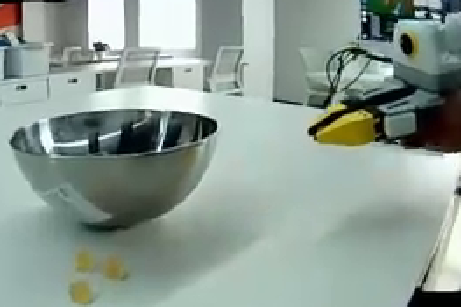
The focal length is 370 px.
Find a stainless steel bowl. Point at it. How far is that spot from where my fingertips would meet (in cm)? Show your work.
Where the fingertips would meet: at (179, 291), depth ~ 12.4 cm
Stainless steel bowl: at (106, 167), depth ~ 26.6 cm
Forward = object depth - fingertip depth = 26.6 - 12.4 = 14.2 cm
Right of the fingertips ~ -5.7 cm
Down from the fingertips ~ -3.7 cm
Total distance = sqrt(forward**2 + right**2 + down**2) = sqrt(14.2**2 + (-5.7)**2 + (-3.7)**2) = 15.7 cm
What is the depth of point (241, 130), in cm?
72.6
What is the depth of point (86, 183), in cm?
27.2
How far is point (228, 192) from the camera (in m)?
0.429
